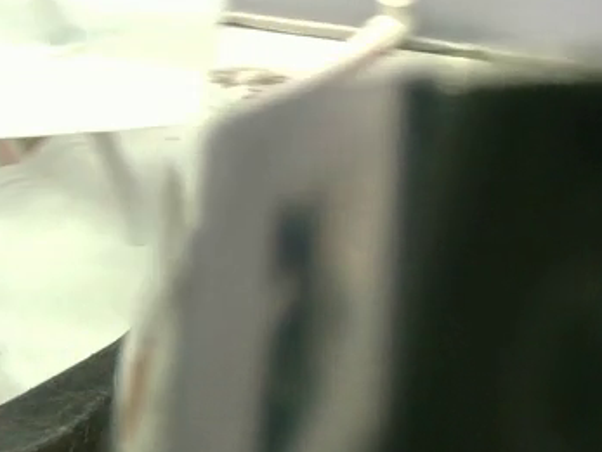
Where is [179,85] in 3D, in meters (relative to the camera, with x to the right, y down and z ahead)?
(-0.044, -0.051, 0.247)

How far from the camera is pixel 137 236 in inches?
14.75

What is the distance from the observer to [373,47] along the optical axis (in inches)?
25.29

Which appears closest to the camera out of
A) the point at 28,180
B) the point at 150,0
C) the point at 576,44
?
the point at 150,0

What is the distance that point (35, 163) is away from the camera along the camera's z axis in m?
0.416

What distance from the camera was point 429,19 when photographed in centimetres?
65.7

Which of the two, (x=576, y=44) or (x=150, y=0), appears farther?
(x=576, y=44)

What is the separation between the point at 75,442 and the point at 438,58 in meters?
0.625

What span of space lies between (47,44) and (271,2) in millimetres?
472

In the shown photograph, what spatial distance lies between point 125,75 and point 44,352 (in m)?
0.144

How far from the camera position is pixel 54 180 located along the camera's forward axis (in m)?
0.409

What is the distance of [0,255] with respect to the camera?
37.3 centimetres

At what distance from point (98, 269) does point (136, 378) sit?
0.278 meters

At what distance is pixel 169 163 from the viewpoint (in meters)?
0.407

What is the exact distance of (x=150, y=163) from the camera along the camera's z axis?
408 mm

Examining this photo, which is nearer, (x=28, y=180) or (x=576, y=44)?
(x=28, y=180)

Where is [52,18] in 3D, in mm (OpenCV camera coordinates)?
(-109, -91, 300)

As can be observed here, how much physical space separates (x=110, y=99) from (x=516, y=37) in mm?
490

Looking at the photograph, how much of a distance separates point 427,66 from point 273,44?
0.166 meters

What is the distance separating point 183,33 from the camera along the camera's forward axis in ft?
0.899

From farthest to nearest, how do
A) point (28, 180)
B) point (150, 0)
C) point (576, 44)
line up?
point (576, 44), point (28, 180), point (150, 0)

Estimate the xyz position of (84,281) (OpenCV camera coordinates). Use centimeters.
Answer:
(-11.2, 2.9, 35.8)
